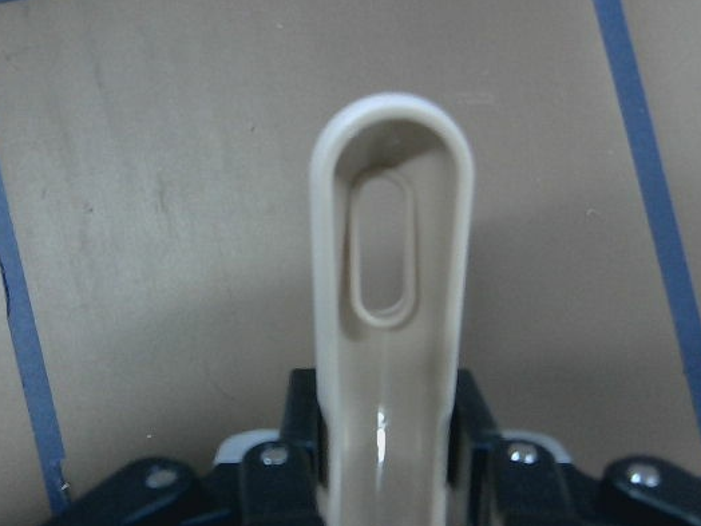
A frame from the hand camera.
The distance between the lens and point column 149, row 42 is 23.5 centimetres.
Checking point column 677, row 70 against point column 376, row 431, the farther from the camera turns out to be point column 677, row 70.
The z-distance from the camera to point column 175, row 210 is 23.1 centimetres.
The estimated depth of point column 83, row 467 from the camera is 22.6 centimetres.
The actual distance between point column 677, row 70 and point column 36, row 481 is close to 28.3 centimetres.
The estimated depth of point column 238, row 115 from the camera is 23.3 centimetres.
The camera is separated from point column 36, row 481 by 22.6 centimetres.
